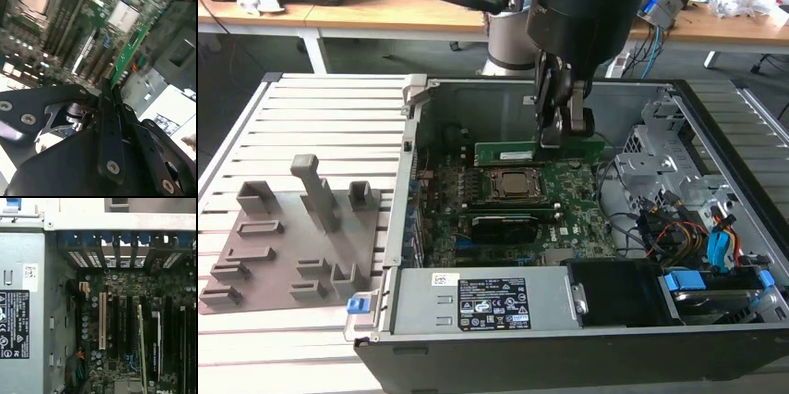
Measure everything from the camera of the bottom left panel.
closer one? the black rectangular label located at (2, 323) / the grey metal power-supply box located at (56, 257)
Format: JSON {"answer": "black rectangular label"}
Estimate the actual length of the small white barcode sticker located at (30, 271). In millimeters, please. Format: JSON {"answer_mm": 26}
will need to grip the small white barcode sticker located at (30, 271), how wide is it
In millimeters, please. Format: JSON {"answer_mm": 14}
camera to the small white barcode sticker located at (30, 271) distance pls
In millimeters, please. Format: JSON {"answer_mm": 220}
